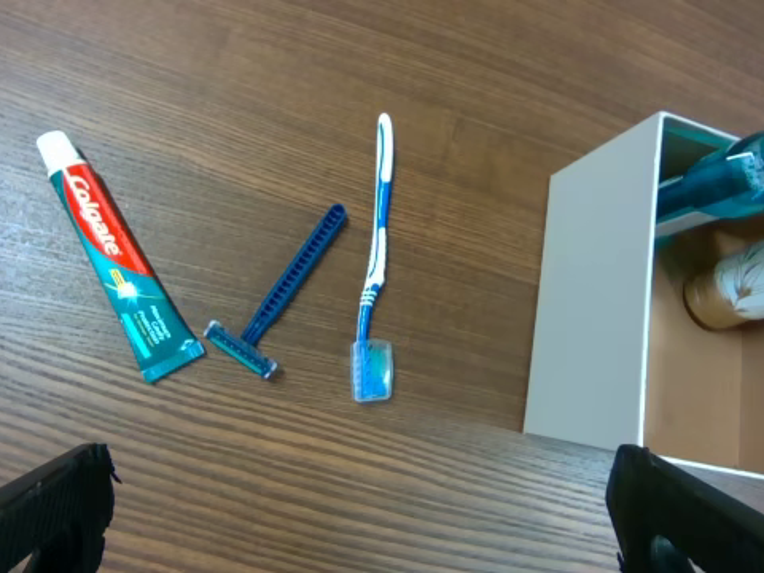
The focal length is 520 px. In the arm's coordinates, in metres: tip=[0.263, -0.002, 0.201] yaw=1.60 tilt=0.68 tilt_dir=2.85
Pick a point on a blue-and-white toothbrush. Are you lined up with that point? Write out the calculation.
Blue-and-white toothbrush: at (371, 350)
Going straight down, the gripper lands at: (270, 410)
Error right in the image ≈ 0.059 m
Error up in the image ≈ 0.035 m
Image right, in the arm's axes = (cos(yaw), sin(yaw)) = (cos(1.60), sin(1.60)) = (-0.029, 1.000)
Image up, in the arm's axes = (-sin(yaw), cos(yaw)) = (-1.000, -0.029)
Move = error right × image right + error up × image up = 0.059 × (-0.029, 1.000) + 0.035 × (-1.000, -0.029) = (-0.037, 0.058) m
Goal = tip + move = (0.263, -0.002) + (-0.037, 0.058) = (0.226, 0.056) m
Length of the move = √((-0.037)² + 0.058²) = 0.069 m
Lined up (within 0.02 m)? 0.069 ≥ 0.02, so no
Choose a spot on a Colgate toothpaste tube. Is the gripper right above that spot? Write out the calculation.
Colgate toothpaste tube: at (166, 344)
Going straight down, the gripper lands at: (270, 410)
Error right in the image ≈ -0.059 m
Error up in the image ≈ 0.036 m
Image right, in the arm's axes = (cos(yaw), sin(yaw)) = (cos(1.60), sin(1.60)) = (-0.029, 1.000)
Image up, in the arm's axes = (-sin(yaw), cos(yaw)) = (-1.000, -0.029)
Move = error right × image right + error up × image up = -0.059 × (-0.029, 1.000) + 0.036 × (-1.000, -0.029) = (-0.034, -0.060) m
Goal = tip + move = (0.263, -0.002) + (-0.034, -0.060) = (0.229, -0.062) m
Length of the move = √((-0.034)² + (-0.060)²) = 0.069 m
Lined up (within 0.02 m)? 0.069 ≥ 0.02, so no
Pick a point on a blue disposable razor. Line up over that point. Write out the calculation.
Blue disposable razor: at (241, 347)
Going straight down, the gripper lands at: (270, 410)
Error right in the image ≈ -0.019 m
Error up in the image ≈ 0.036 m
Image right, in the arm's axes = (cos(yaw), sin(yaw)) = (cos(1.60), sin(1.60)) = (-0.029, 1.000)
Image up, in the arm's axes = (-sin(yaw), cos(yaw)) = (-1.000, -0.029)
Move = error right × image right + error up × image up = -0.019 × (-0.029, 1.000) + 0.036 × (-1.000, -0.029) = (-0.035, -0.020) m
Goal = tip + move = (0.263, -0.002) + (-0.035, -0.020) = (0.228, -0.022) m
Length of the move = √((-0.035)² + (-0.020)²) = 0.040 m
Lined up before the move (within 0.02 m)? 0.040 ≥ 0.02, so no
